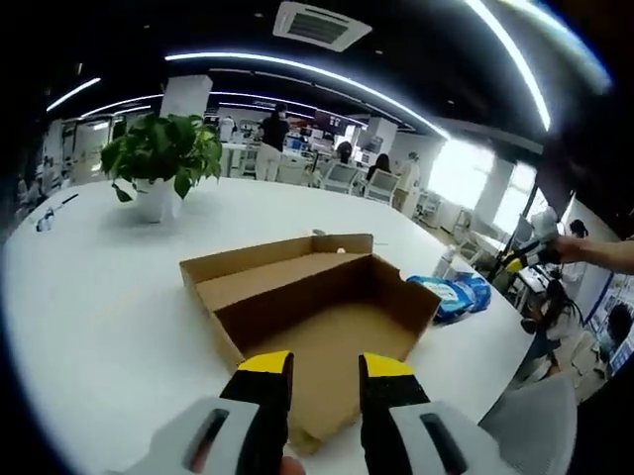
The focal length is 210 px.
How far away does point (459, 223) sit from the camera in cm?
383.2

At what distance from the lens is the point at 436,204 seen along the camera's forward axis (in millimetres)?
3977

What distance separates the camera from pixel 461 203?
153.72 inches

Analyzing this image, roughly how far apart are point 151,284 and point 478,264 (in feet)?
8.97

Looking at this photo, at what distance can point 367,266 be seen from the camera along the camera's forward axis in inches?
14.94

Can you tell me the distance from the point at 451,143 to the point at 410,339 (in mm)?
5459

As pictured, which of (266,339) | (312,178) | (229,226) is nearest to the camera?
(266,339)

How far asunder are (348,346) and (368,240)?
200 mm

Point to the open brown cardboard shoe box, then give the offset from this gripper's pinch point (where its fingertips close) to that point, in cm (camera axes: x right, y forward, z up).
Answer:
(313, 307), offset (-1.8, 20.4, -3.0)

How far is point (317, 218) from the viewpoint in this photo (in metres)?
0.71

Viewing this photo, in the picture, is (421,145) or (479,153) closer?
(479,153)

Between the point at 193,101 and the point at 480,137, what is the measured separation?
663.5 centimetres

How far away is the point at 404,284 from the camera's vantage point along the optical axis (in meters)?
0.34

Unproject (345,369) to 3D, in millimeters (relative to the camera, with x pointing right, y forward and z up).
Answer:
(26, 251, -151)

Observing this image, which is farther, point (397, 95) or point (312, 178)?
point (397, 95)

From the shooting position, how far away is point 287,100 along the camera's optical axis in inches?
180.92

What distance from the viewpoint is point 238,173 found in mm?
2813

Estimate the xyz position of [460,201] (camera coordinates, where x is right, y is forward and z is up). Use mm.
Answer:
(3035, 3915, 1260)
